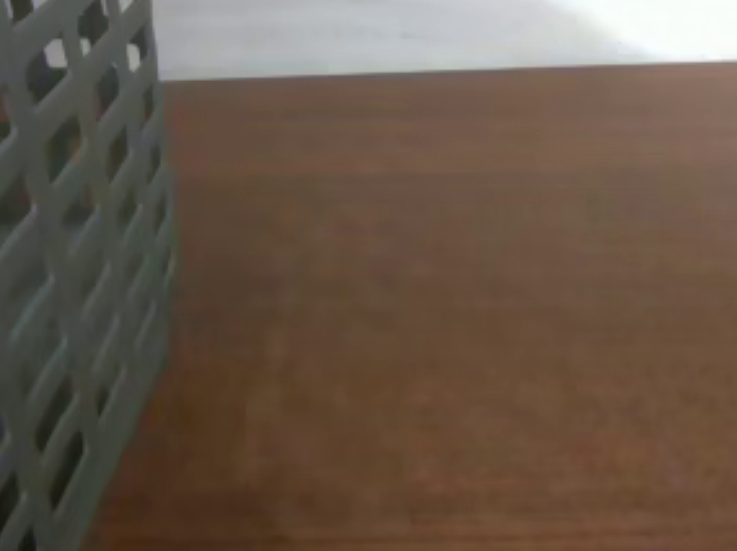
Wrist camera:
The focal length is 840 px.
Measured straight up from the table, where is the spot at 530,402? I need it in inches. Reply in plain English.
Measured up from the table, the spot at 530,402 is at 0.0in.
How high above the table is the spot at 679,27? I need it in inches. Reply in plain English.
The spot at 679,27 is 0.7in above the table.
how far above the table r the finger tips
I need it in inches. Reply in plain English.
The tool tip's height over the table is 6.7in.
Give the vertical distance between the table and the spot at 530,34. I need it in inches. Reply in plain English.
Measured up from the table, the spot at 530,34 is at 0.7in.
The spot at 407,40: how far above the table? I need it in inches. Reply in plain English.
Relative to the table, the height of the spot at 407,40 is 0.6in.
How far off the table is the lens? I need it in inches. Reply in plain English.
The camera is 9.7in above the table.
